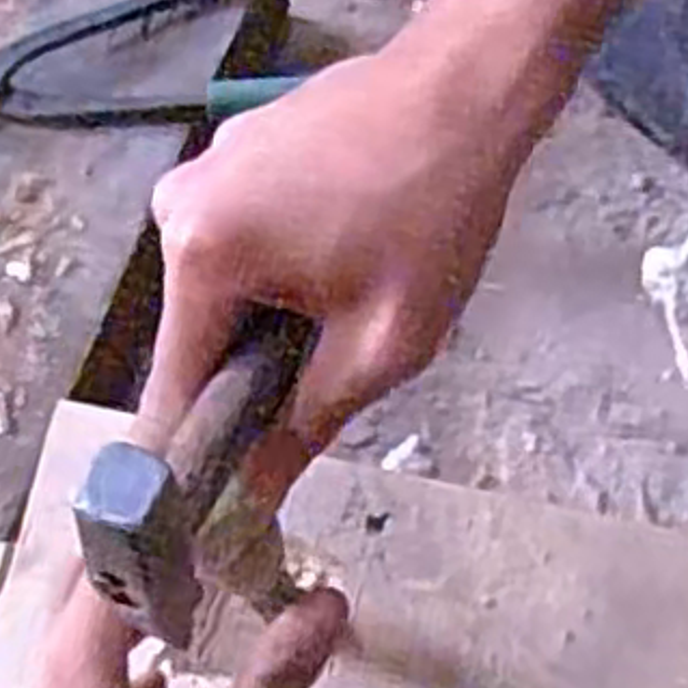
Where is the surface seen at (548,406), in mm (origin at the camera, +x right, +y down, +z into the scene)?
(106, 32, 705)

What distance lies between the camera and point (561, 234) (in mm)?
731

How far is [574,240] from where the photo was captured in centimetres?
73.0

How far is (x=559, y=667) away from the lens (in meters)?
0.533

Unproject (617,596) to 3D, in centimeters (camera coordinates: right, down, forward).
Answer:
(10.7, 9.8, 53.8)

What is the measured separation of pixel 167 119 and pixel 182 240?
369mm

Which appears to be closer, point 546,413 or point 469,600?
point 469,600

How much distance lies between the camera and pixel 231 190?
338 mm

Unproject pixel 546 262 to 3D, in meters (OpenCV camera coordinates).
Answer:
(0.109, -0.044, 0.728)

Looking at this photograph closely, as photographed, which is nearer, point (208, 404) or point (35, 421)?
point (208, 404)

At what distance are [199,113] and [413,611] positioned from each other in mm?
287

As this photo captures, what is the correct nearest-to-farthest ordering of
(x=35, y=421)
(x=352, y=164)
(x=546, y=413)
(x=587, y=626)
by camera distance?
1. (x=352, y=164)
2. (x=587, y=626)
3. (x=35, y=421)
4. (x=546, y=413)

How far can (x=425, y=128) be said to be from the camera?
333mm

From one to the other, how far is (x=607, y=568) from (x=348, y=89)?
268 mm

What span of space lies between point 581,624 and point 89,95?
0.359 metres

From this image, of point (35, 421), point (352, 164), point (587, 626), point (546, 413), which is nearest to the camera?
point (352, 164)

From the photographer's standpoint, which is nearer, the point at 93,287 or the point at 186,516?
the point at 186,516

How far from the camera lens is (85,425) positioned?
22.08 inches

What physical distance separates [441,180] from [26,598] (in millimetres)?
286

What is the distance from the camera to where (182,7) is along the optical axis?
70.4 cm

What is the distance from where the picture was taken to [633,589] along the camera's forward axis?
53.9 cm

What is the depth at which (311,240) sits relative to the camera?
33.2 centimetres

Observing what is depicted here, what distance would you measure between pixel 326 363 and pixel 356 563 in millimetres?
214
